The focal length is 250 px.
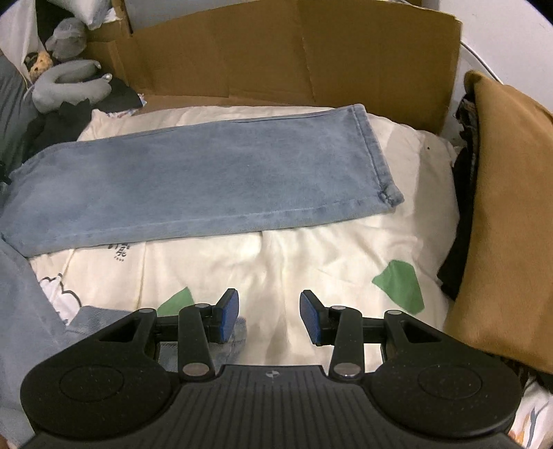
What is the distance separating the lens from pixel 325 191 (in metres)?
0.29

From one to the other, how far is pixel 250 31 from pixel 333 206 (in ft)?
1.24

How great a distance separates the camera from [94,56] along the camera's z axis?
1.798 feet

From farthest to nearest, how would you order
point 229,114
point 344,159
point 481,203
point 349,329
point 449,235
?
point 229,114
point 344,159
point 449,235
point 481,203
point 349,329

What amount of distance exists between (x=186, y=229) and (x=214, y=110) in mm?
296

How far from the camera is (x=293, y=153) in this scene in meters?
0.33

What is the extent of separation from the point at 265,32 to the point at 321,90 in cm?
15.2

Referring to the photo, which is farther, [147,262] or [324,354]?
[147,262]

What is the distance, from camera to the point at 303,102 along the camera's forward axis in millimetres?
447

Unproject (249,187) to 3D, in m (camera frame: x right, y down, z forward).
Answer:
(-0.027, -0.063, 0.307)

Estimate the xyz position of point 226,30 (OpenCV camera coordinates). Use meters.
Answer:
(-0.090, -0.413, 0.384)

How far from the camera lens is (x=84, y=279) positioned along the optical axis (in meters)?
0.27

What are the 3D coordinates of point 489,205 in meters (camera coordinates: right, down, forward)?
(0.160, -0.026, 0.141)

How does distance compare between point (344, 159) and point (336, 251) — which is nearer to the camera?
point (336, 251)

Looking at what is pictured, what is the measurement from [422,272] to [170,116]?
529 millimetres

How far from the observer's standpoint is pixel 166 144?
1.290ft

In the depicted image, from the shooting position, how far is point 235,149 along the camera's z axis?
35.5 centimetres

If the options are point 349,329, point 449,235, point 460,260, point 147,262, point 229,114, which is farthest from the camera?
point 229,114

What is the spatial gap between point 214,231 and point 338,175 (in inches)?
6.16

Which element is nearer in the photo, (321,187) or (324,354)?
(324,354)

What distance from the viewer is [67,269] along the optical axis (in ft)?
0.93

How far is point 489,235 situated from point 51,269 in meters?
0.51

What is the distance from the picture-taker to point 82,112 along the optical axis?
0.46m
